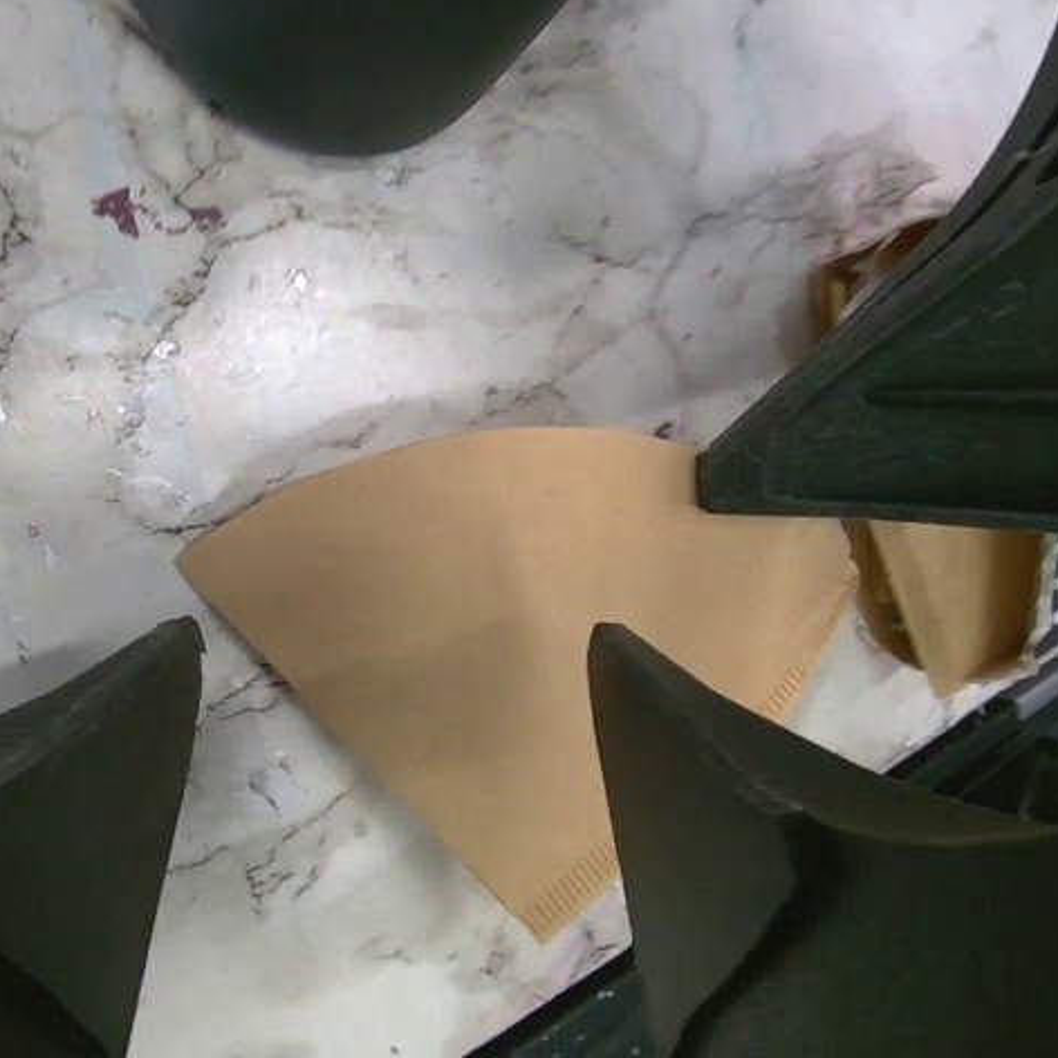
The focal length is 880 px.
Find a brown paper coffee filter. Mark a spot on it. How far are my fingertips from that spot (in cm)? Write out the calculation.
Where the fingertips would meet: at (393, 642), depth ≈ 14.9 cm
Brown paper coffee filter: at (422, 586), depth ≈ 18.5 cm
Ahead = object depth − fingertip depth = 18.5 − 14.9 = 3.6 cm
Right of the fingertips ≈ 0.4 cm
Down from the fingertips ≈ -0.7 cm
Total distance = √(ahead² + right² + down²) = √(3.6² + 0.4² + (-0.7)²) = 3.7 cm
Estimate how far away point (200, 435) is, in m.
0.18
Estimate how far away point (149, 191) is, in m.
0.17
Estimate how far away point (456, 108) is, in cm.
18.5
